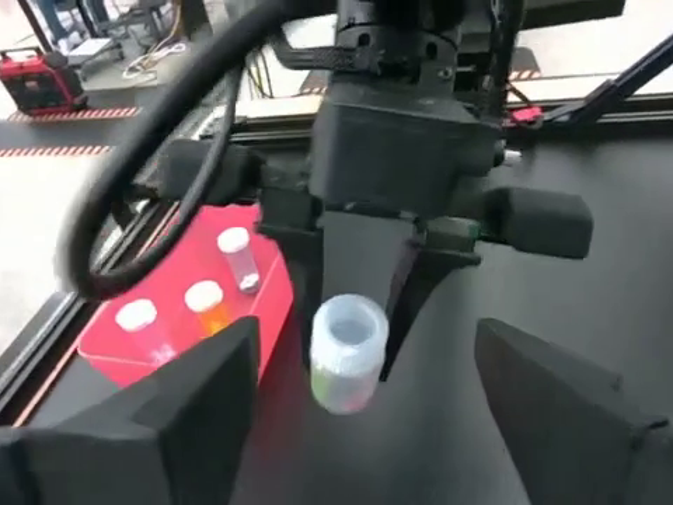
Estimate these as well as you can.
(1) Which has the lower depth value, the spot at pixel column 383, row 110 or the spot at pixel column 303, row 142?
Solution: The spot at pixel column 383, row 110 is closer.
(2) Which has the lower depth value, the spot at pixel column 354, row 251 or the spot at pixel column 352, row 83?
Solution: The spot at pixel column 352, row 83 is closer.
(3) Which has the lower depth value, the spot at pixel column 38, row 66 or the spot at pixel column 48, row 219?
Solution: The spot at pixel column 48, row 219 is closer.
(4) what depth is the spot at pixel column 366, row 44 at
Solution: Roughly 18.2 centimetres from the viewpoint.
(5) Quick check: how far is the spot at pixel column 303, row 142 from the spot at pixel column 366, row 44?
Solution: ~46.9 centimetres
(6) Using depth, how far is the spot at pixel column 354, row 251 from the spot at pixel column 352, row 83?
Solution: Looks like 29.2 centimetres.
